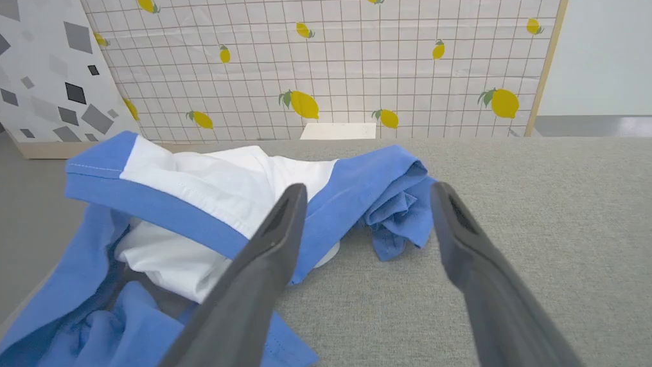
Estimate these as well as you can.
What is the Euclidean distance between point (651,333) and point (45,216) in centimeters? about 138.5 cm
What's the camera depth reading for point (45,216) in centimeters? about 103.8 cm
Find the distance between point (232,61) and the camera. I need it in centimeters. about 93.0 cm
How much distance lies between point (493,13) and point (151,186), point to point in centimeters? about 87.0 cm
Can you tell me which is farther away, point (493,13) or point (394,195)? point (493,13)
